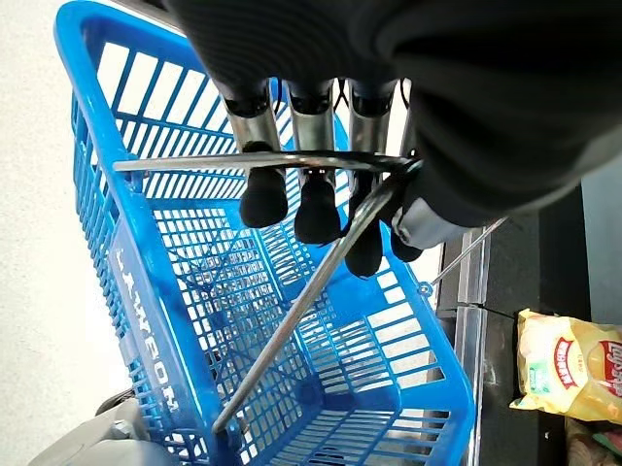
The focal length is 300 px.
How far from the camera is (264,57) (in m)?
0.073

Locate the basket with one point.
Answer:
(147, 321)

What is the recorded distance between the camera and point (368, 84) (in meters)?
0.100

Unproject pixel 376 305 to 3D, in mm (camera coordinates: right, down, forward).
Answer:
(75, 70, 389)

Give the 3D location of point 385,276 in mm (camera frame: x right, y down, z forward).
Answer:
(86, 33, 385)

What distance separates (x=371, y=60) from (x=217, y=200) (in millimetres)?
408

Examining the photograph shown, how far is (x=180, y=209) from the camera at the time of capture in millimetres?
394

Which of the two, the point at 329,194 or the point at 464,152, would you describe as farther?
the point at 329,194

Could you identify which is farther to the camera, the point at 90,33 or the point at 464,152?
the point at 90,33

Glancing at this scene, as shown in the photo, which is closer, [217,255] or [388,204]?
[388,204]

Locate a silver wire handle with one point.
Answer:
(293, 160)

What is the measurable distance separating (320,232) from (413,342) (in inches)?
11.58

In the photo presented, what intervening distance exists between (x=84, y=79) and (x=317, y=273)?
16.2 cm

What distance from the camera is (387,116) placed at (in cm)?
11.6

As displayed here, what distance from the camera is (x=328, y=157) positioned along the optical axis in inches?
4.37

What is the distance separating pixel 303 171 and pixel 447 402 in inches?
12.16

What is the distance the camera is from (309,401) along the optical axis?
417 millimetres

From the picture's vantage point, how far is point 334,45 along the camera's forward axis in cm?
6.6

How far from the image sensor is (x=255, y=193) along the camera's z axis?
12.0 cm
